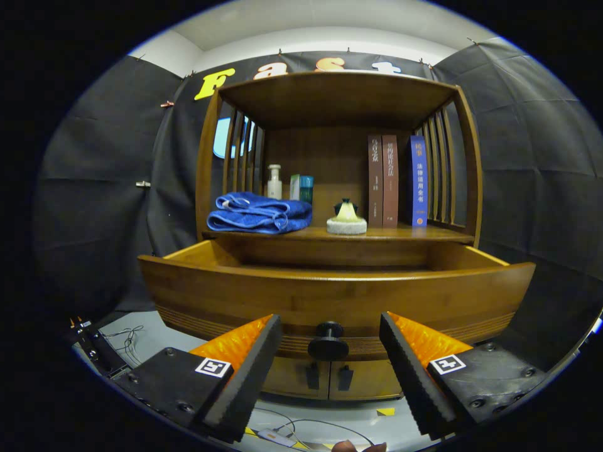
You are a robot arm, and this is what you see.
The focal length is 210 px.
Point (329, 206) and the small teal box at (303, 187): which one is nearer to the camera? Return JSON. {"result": "small teal box at (303, 187)"}
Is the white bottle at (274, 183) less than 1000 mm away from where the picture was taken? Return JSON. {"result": true}
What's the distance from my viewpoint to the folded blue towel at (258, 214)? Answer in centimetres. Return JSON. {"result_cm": 36.7}
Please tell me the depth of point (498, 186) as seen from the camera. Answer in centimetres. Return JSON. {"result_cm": 55.7}
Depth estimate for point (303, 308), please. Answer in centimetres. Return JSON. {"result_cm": 17.5}
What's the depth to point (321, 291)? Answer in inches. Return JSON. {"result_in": 6.7}
